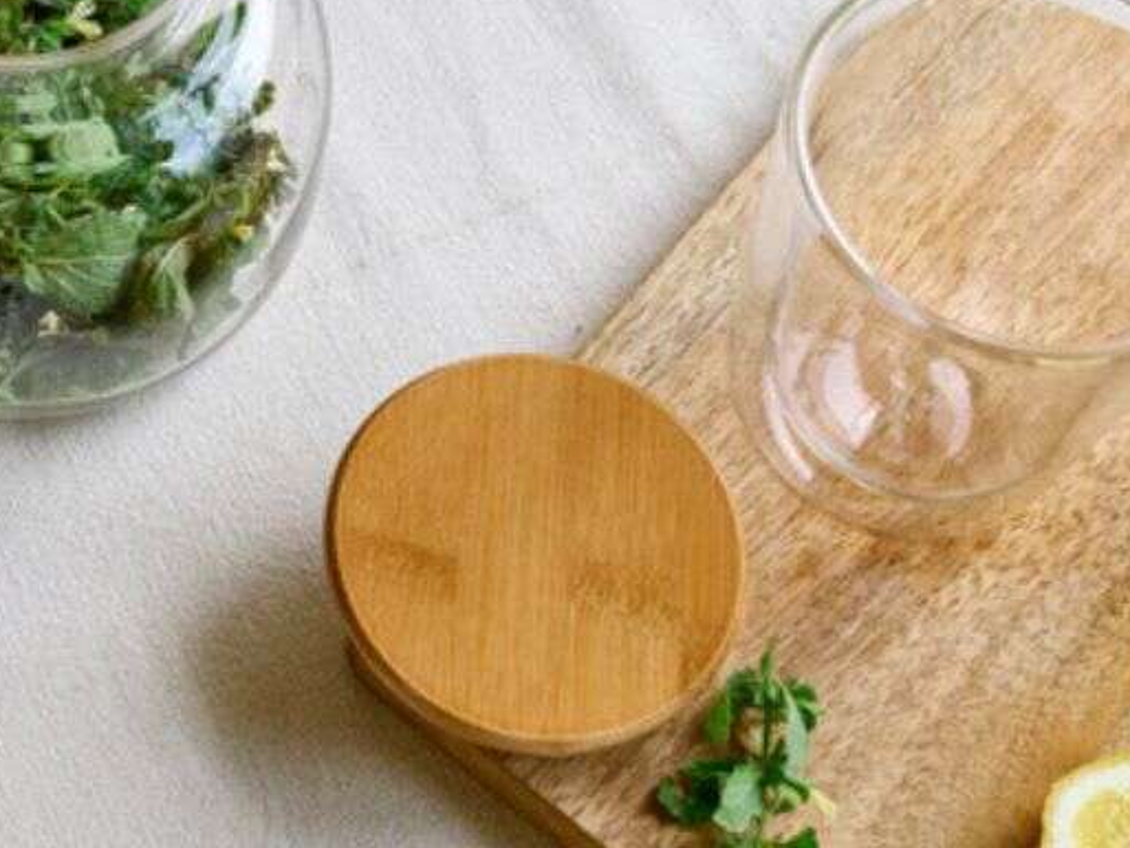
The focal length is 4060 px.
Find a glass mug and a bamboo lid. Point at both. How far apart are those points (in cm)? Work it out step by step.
Glass mug: at (987, 234), depth ≈ 84.4 cm
Bamboo lid: at (531, 556), depth ≈ 79.2 cm
Difference across the image ≈ 11.7 cm
Depth difference = 84.4 − 79.2 = 5.2 cm
Distance = √(difference across the image² + depth difference²) = √(11.7² + 5.2²) = 12.8 cm
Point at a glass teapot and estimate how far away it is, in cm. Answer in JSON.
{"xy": [38, 144], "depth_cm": 77.9}
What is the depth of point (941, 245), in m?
0.843
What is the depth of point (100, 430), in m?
0.841
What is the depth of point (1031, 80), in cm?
85.6
